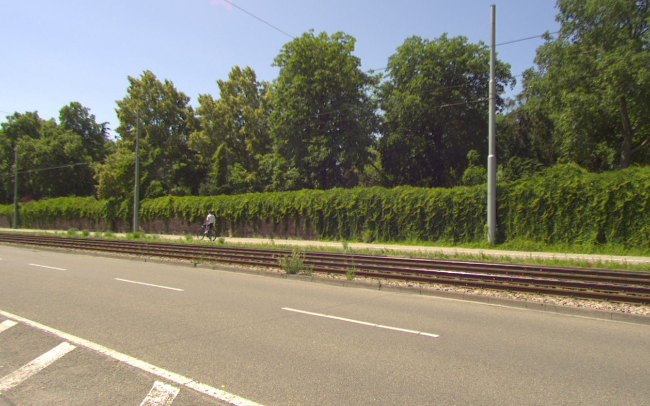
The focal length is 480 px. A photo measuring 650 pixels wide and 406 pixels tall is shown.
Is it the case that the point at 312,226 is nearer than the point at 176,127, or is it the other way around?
the point at 312,226

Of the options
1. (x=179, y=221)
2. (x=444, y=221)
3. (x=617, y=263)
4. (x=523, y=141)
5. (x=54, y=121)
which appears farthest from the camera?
(x=54, y=121)

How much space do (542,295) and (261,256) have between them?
1266 cm

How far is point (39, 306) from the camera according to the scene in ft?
26.7

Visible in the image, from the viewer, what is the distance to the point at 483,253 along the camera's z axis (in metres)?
19.4

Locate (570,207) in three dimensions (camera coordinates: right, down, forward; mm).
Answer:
(9795, 179, 19106)

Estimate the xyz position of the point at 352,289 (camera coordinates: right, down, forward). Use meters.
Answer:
(0.60, 1.85, 10.55)

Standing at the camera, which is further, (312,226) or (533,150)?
(533,150)

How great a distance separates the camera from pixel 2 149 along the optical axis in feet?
230

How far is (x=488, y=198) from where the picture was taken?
21.4 metres

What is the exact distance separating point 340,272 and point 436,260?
5.30 metres

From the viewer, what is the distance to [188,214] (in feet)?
121

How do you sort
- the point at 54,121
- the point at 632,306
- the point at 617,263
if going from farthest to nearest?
the point at 54,121 > the point at 617,263 > the point at 632,306

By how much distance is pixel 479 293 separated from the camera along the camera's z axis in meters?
9.32

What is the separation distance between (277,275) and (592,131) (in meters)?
17.8

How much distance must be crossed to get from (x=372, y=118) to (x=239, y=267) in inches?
771

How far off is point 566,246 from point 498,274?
24.1 feet

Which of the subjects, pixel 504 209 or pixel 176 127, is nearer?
pixel 504 209

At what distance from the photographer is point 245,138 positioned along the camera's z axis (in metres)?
45.6

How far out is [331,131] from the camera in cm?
3171

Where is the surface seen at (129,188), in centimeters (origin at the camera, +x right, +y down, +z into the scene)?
(-1736, -127, 4332)

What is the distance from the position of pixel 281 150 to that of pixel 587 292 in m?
25.0

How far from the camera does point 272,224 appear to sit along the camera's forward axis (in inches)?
1211
